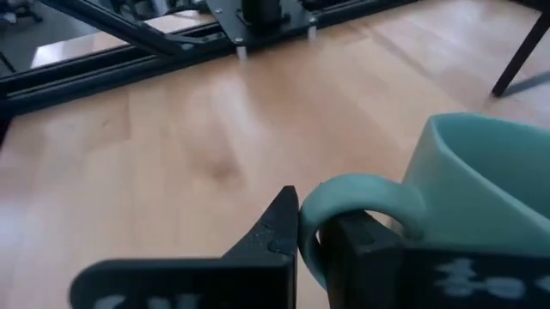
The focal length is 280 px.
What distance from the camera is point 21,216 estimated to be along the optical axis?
23.9cm

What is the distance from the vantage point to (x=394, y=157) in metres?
0.250

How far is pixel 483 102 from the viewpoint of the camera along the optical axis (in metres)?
0.289

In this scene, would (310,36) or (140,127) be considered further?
(310,36)

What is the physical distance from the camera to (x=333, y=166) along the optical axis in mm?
248

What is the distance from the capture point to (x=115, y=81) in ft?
1.179

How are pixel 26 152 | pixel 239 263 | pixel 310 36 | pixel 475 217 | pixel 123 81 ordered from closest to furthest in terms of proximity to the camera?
pixel 239 263
pixel 475 217
pixel 26 152
pixel 123 81
pixel 310 36

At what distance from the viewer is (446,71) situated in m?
0.329

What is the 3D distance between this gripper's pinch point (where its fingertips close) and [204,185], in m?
0.153

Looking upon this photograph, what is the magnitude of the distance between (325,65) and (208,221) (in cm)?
24.5

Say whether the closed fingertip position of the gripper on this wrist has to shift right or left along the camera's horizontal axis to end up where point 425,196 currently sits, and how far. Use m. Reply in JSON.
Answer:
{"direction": "right", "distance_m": 0.036}

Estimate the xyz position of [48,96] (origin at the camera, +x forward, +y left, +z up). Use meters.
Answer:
(0.341, 0.277, 0.073)

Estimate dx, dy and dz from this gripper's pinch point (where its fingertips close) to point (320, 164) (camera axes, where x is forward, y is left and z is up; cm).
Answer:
(14.2, -3.1, 1.1)

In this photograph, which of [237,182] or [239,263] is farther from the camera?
[237,182]

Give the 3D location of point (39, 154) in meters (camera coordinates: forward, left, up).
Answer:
(0.290, 0.245, 0.002)

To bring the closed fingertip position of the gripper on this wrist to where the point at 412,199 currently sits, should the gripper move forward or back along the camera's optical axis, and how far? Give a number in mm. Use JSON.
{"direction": "back", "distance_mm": 26}

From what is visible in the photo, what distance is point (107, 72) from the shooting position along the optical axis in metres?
0.354

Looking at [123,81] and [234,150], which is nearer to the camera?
[234,150]

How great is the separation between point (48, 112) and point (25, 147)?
0.194ft

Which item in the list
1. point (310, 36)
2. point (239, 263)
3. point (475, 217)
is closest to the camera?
point (239, 263)

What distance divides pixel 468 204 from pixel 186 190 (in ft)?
0.695

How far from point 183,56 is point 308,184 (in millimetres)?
252

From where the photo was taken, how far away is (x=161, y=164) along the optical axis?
0.874 ft

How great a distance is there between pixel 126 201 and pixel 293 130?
0.543 ft

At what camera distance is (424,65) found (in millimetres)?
341

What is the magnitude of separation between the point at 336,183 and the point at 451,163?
1.31 inches

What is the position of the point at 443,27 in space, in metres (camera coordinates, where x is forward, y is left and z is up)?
(0.399, -0.244, 0.186)
